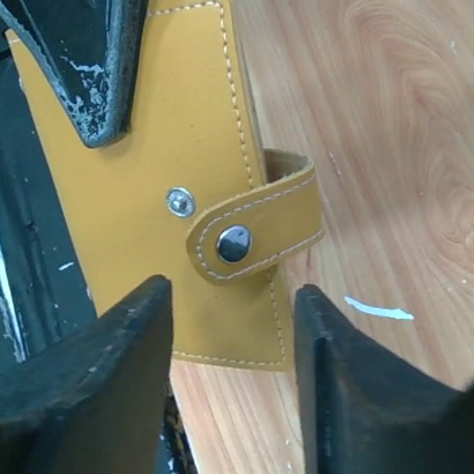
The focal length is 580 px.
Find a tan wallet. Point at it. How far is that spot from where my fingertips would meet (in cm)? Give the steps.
Where the fingertips would meet: at (231, 291), depth ≈ 14.9 cm
Tan wallet: at (187, 164), depth ≈ 14.8 cm
Ahead = object depth - fingertip depth = 14.8 - 14.9 = -0.1 cm
Right of the fingertips ≈ -1.1 cm
Down from the fingertips ≈ -3.2 cm
Straight-line distance = √(ahead² + right² + down²) = √((-0.1)² + (-1.1)² + (-3.2)²) = 3.4 cm
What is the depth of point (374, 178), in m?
0.296
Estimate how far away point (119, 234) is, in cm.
16.8
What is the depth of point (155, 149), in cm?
15.0
